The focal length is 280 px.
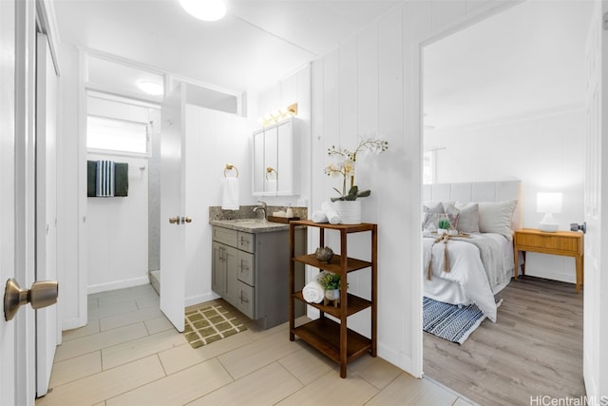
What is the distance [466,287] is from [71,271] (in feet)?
11.8

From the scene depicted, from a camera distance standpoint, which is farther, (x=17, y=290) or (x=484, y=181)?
(x=484, y=181)

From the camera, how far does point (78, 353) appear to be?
6.65 ft

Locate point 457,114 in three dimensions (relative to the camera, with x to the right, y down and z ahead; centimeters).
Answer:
(229, -132, 417)

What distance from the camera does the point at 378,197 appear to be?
2.06 metres

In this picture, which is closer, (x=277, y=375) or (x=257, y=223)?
(x=277, y=375)

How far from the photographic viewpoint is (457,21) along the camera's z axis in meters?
1.61

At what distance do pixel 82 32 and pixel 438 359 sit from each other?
3704mm

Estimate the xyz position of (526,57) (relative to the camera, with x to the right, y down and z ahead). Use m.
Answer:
(2.03, -1.33, 2.55)

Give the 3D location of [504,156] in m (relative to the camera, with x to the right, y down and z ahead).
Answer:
(3.10, -0.72, 4.32)

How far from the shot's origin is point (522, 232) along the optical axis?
3840 mm

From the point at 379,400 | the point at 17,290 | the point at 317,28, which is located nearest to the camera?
the point at 17,290

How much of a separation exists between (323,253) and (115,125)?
10.5ft

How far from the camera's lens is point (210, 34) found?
7.39 feet

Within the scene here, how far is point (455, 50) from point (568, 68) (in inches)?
51.5

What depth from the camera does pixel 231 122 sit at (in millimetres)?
3205

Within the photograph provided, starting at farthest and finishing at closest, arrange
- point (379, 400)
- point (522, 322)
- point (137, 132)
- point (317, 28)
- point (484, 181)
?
point (484, 181), point (137, 132), point (522, 322), point (317, 28), point (379, 400)

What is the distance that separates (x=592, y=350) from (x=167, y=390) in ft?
7.63

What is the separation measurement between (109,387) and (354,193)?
6.40 feet

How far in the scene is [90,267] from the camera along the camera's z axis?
128 inches

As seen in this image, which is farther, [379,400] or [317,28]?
[317,28]

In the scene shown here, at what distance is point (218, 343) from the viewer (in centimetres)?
219

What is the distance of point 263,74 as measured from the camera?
9.66 ft
